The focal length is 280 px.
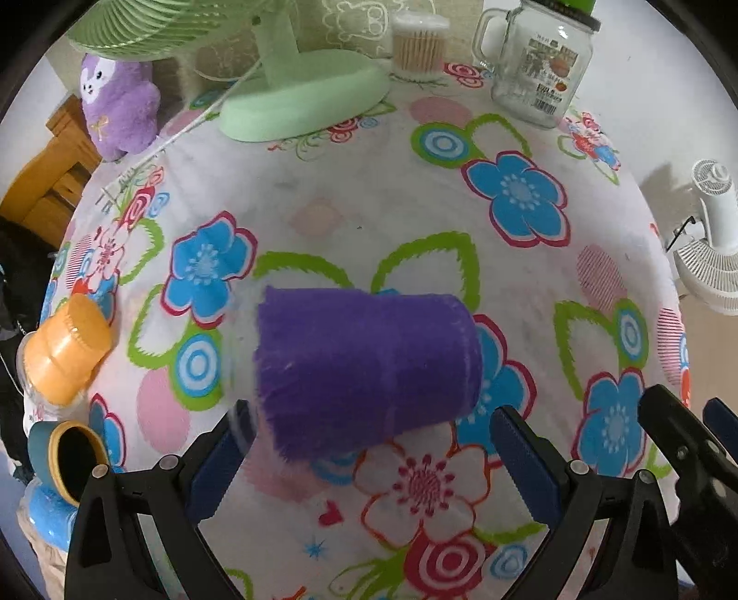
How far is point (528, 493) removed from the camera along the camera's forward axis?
7.1 centimetres

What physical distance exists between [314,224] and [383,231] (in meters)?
0.042

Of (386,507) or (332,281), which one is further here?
(332,281)

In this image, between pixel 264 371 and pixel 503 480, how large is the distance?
13.1 centimetres

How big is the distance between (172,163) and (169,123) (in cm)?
11.7

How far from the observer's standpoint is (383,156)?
177 mm

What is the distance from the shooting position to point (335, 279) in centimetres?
15.4

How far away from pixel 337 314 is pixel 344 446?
0.043m

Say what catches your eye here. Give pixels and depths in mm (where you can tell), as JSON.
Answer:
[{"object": "purple plush toy", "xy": [118, 106]}, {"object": "orange-capped jar", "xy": [65, 356]}, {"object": "toothpick box", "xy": [420, 46]}, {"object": "glass mug jar", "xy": [540, 65]}, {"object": "green desk fan", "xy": [295, 93], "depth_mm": 182}, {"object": "blue-and-yellow cup", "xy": [65, 457]}]

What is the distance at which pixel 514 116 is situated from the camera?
0.191m

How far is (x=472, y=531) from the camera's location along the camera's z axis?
0.374 feet

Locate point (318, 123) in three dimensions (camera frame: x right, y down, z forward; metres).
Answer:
(-0.044, -0.162, 0.187)

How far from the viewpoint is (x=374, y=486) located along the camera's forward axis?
124 millimetres

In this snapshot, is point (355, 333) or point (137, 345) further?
point (137, 345)

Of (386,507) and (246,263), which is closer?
(386,507)

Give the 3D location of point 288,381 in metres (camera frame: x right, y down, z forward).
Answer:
(-0.022, 0.016, 0.073)

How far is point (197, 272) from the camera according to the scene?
160 millimetres

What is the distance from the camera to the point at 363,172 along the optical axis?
6.85 inches
